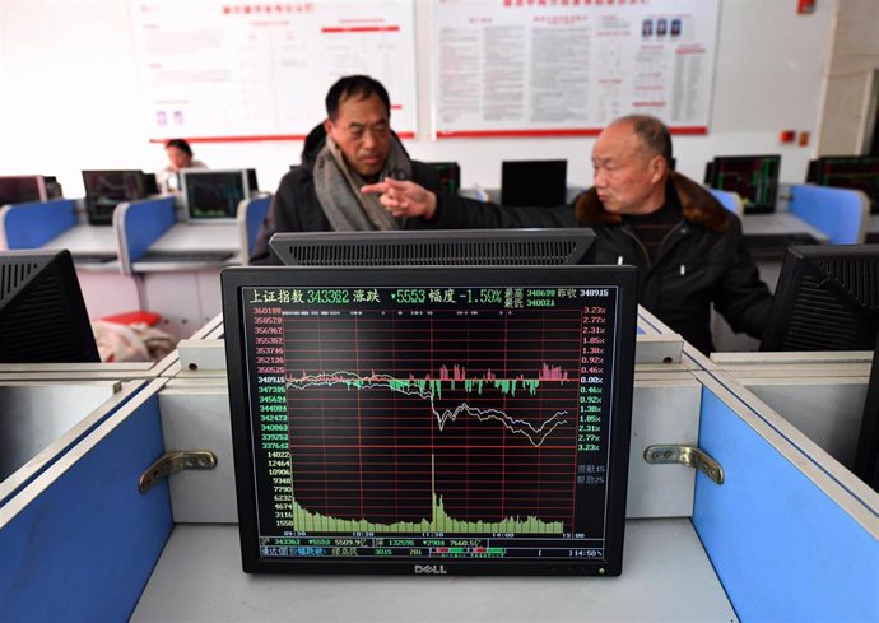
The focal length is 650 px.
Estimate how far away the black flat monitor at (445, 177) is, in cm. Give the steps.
Endpoints: (429, 167), (460, 167)
Actual span ≈ 15.8 cm
Apparent span = 460 − 429 = 31 px
Depth = focal length × actual span ÷ apparent span = 650 × 15.8 ÷ 31 = 331.3 cm
